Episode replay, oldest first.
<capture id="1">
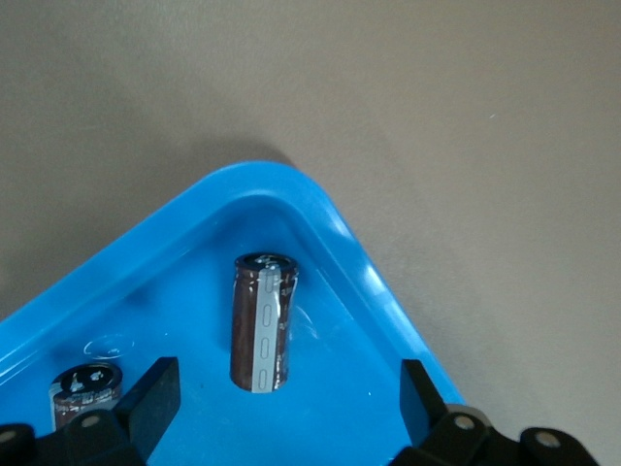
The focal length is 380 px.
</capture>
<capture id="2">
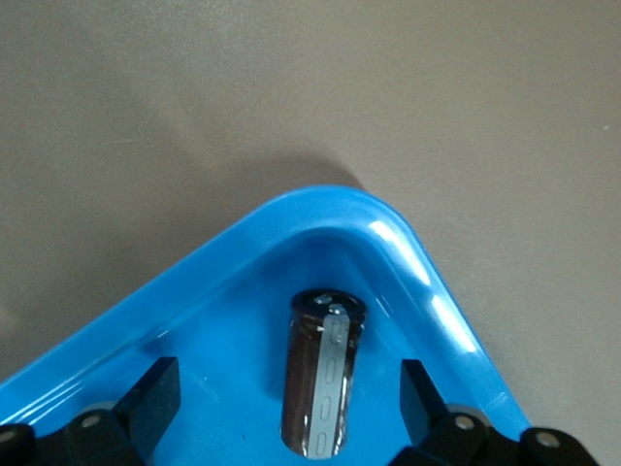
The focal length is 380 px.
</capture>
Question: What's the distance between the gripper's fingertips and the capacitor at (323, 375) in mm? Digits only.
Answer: 34

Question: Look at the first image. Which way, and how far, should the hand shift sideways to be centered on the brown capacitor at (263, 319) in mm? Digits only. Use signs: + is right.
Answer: -12

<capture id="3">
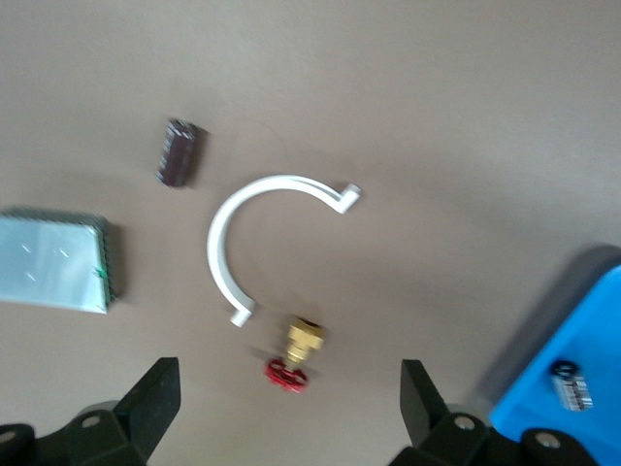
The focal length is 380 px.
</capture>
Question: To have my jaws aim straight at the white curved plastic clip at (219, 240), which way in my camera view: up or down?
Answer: up

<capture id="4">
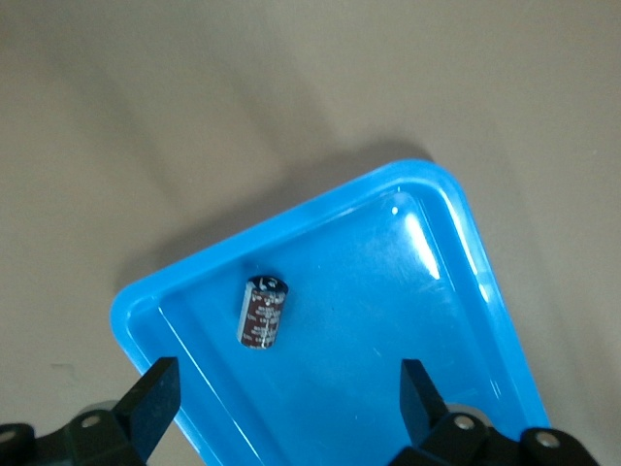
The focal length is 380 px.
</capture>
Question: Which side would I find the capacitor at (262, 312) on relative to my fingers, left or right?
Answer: left

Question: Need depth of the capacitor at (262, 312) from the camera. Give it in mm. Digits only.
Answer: 260

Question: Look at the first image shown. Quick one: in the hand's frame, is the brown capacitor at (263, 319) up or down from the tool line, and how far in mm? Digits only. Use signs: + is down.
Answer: -26

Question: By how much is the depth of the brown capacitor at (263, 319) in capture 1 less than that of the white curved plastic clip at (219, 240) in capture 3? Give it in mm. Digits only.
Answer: 228

